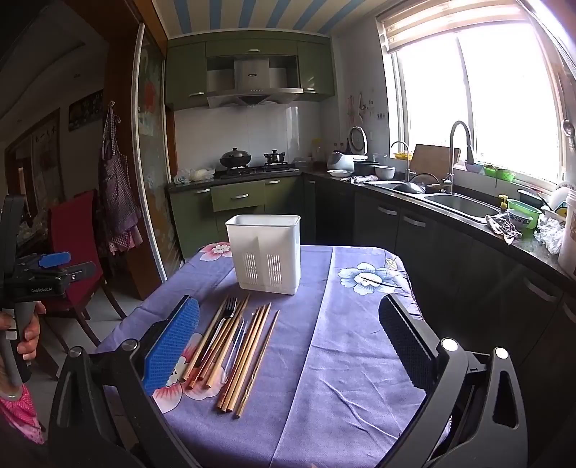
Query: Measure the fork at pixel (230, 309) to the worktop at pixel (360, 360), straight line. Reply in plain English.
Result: A straight line from the fork at pixel (230, 309) to the worktop at pixel (360, 360) would be 0.26 m long.
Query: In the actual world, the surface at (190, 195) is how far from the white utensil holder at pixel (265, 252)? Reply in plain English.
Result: The distance of the surface at (190, 195) from the white utensil holder at pixel (265, 252) is about 1.68 m.
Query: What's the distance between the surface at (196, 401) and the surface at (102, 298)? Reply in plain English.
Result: The distance separating the surface at (196, 401) and the surface at (102, 298) is roughly 2.09 m.
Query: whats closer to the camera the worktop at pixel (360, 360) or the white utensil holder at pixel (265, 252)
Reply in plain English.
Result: Looking at the worktop at pixel (360, 360) and the white utensil holder at pixel (265, 252), what sits nearer the lens is the worktop.
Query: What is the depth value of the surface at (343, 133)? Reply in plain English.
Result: The camera is separated from the surface at (343, 133) by 2.11 m.
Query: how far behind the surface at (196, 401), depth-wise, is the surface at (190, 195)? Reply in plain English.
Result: The front-to-back separation from the surface at (196, 401) back to the surface at (190, 195) is 1.62 m.
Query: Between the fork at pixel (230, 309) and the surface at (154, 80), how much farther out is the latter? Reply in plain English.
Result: The surface at (154, 80) sits deeper in the scene than the fork at pixel (230, 309), by 0.92 m.
